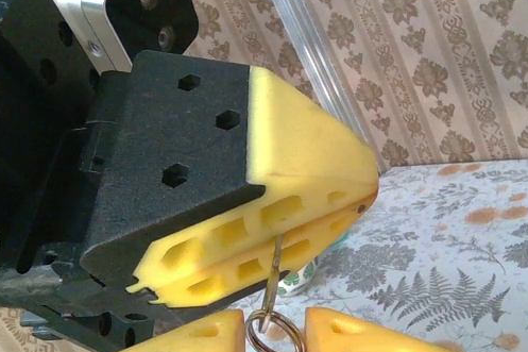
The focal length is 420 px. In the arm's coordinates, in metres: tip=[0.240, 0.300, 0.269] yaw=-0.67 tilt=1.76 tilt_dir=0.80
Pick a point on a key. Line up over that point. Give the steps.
Key: pixel (276, 260)
Going straight down, the gripper lands at: (274, 330)
Gap right in the picture ≈ 0.006 m
Gap up in the picture ≈ 0.012 m
Picture right, in the arm's axes = (cos(yaw), sin(yaw)) = (cos(-0.67), sin(-0.67)) = (0.784, -0.621)
Picture up, in the arm's axes = (-sin(yaw), cos(yaw)) = (0.621, 0.784)
Move = gap right * picture right + gap up * picture up = 0.006 * (0.784, -0.621) + 0.012 * (0.621, 0.784) = (0.012, 0.006) m
Target = tip + move = (0.240, 0.300) + (0.012, 0.006) = (0.252, 0.306) m
Distance to move = sqrt(0.012^2 + 0.006^2) = 0.013 m
Already lined up (within 0.02 m)? 0.013 < 0.02, so yes
